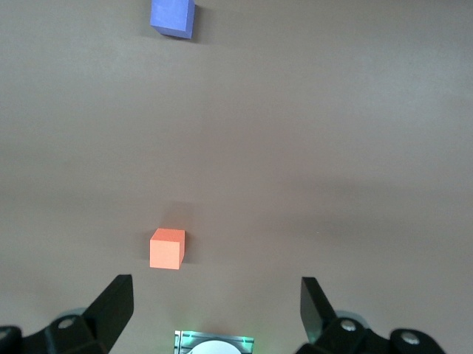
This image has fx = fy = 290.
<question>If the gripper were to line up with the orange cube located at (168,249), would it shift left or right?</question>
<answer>Going by the photo, left.</answer>
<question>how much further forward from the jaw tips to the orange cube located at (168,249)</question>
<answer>Approx. 39.9 cm.</answer>
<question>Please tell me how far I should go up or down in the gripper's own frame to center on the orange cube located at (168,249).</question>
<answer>It's 13.1 cm down.</answer>
